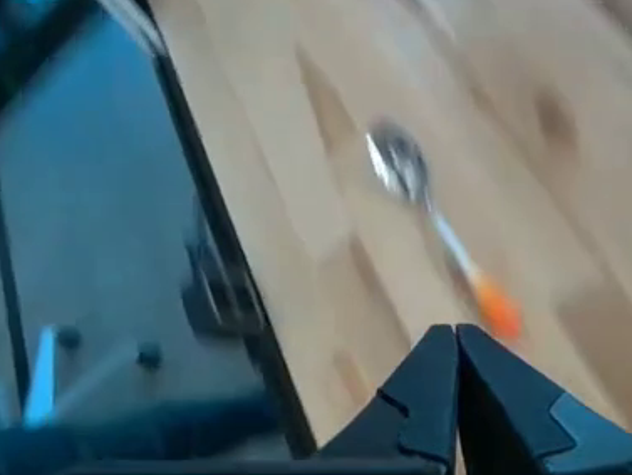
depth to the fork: No fork in view.
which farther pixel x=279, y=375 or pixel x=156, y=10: Pixel x=156, y=10.
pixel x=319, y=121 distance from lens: 444 millimetres.
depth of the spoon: 390 millimetres.
